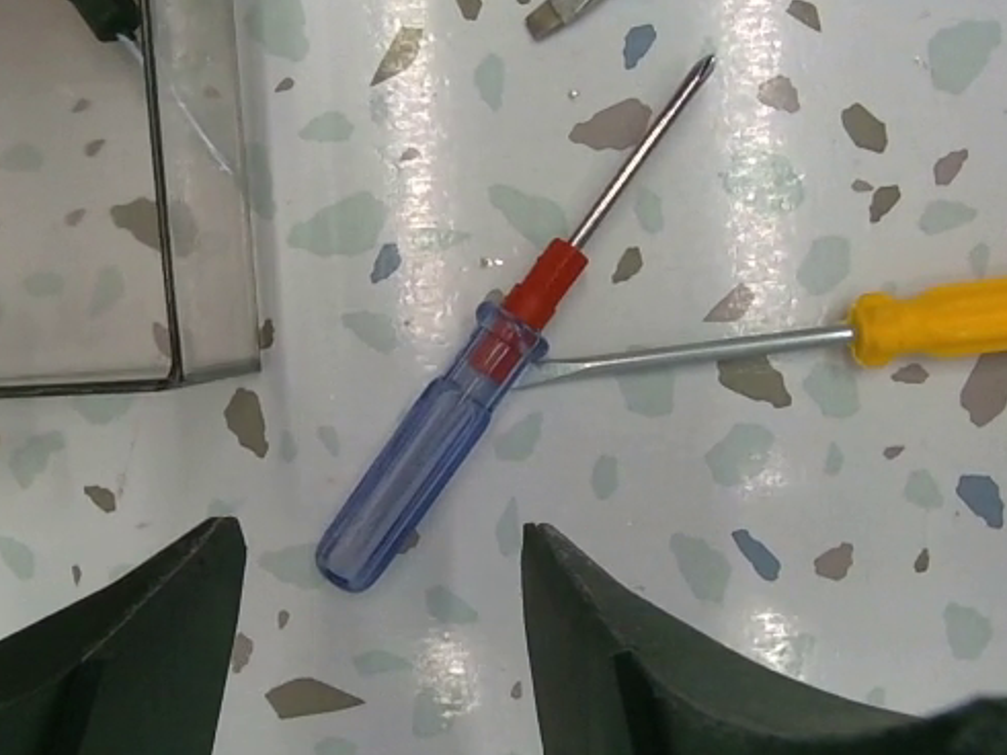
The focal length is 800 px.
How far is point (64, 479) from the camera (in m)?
0.223
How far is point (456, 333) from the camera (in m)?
0.211
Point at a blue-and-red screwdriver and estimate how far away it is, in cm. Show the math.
Location: (446, 421)
Edge pixels: (328, 579), (712, 59)
Span in the image = √((712 − 328)² + (579 − 59)²) = 646 px
True span ≈ 16.7 cm
Distance = focal length × true span / span in the image = 800 × 16.7 / 646 = 20.7 cm
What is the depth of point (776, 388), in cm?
20.5
